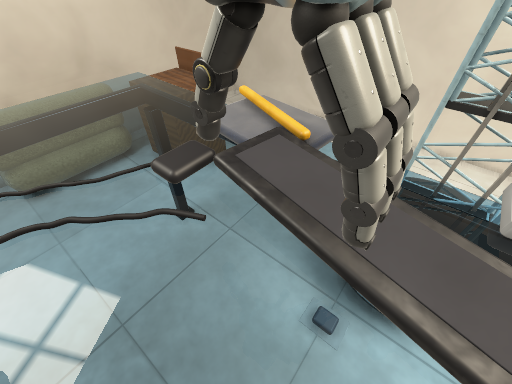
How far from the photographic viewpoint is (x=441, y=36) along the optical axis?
142.6 cm

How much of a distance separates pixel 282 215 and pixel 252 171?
93mm

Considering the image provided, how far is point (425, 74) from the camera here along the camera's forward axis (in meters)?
1.568

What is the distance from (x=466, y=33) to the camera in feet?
4.447

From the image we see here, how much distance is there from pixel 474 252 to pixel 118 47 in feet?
6.956

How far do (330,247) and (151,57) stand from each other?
2122mm

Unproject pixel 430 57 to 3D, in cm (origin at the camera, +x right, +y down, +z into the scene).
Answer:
(110.6, -85.2, 150.7)

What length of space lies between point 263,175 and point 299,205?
75 mm

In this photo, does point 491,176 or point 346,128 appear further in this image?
point 491,176

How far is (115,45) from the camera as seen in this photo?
1.631 metres

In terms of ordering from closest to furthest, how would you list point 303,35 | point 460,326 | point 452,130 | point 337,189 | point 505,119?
point 303,35, point 460,326, point 337,189, point 505,119, point 452,130

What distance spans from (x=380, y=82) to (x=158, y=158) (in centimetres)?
39.0

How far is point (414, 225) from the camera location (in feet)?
1.005

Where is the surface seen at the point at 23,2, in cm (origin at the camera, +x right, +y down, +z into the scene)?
(-120.7, -98.4, 123.5)

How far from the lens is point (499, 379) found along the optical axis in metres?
0.200

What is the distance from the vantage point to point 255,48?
2.259 metres

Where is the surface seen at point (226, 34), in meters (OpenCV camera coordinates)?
(-0.020, -0.108, 0.164)

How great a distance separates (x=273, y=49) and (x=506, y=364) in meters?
2.417

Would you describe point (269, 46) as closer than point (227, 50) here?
No

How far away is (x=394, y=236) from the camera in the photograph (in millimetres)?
293

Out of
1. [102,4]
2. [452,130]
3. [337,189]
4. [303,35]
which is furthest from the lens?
[452,130]

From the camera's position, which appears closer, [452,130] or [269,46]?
[452,130]

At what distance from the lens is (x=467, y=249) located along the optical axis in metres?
0.288
